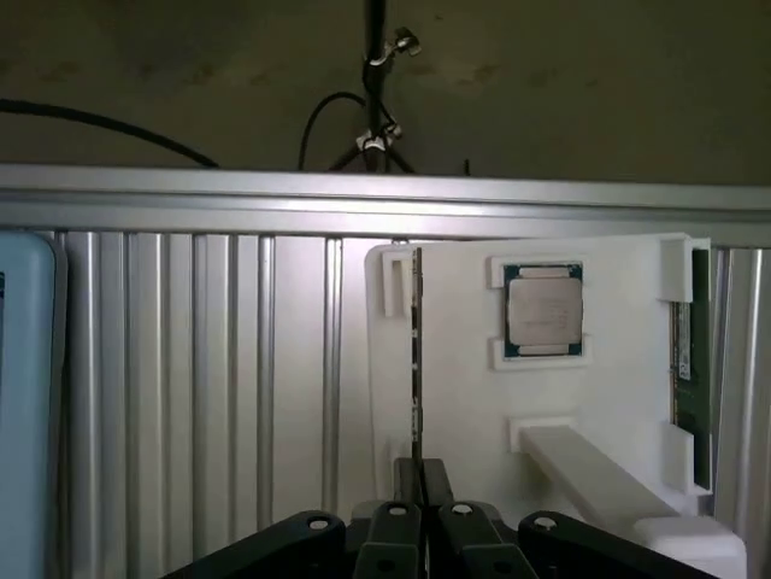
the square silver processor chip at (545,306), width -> Maybe 4.2cm.
